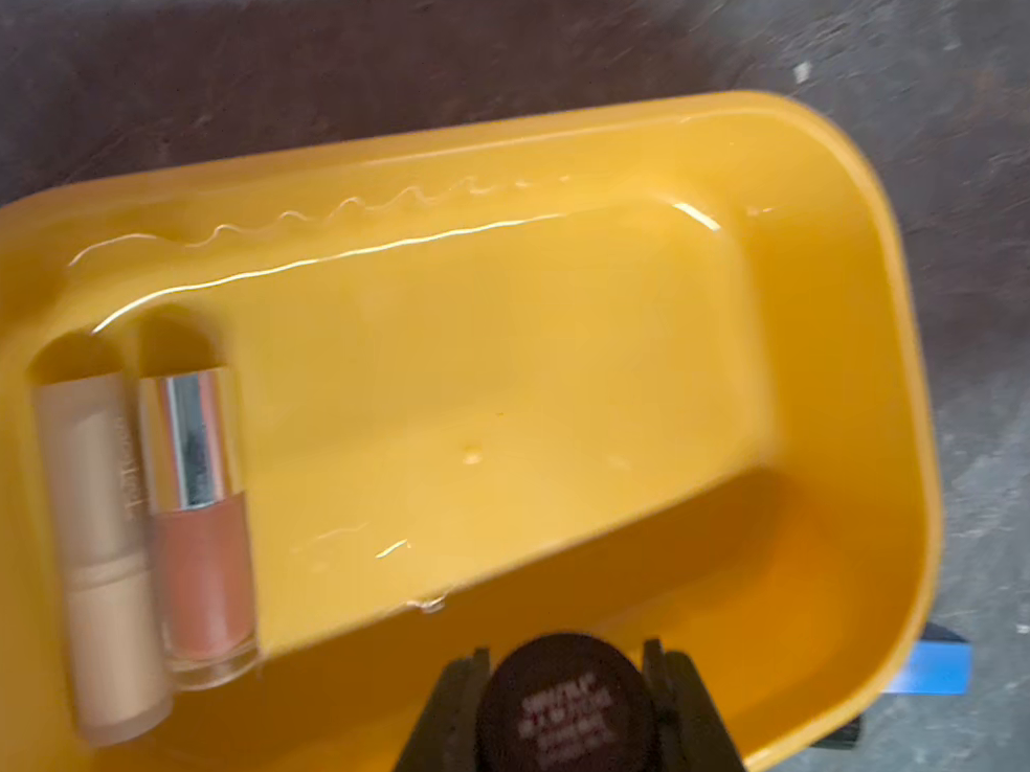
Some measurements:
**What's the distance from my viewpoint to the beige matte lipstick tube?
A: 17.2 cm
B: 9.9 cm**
A

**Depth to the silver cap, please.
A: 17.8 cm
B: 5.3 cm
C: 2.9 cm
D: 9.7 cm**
A

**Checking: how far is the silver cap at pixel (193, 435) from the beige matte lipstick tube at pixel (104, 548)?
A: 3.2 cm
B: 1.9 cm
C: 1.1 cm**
A

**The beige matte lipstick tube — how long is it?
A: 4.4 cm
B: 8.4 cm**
B

